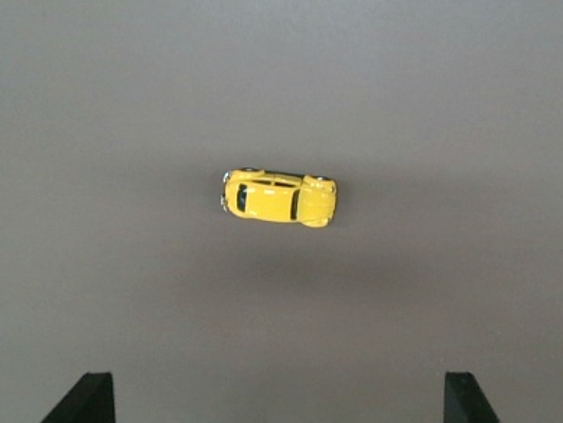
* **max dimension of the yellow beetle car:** 10.8 centimeters.
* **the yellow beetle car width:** 4.5 centimeters.
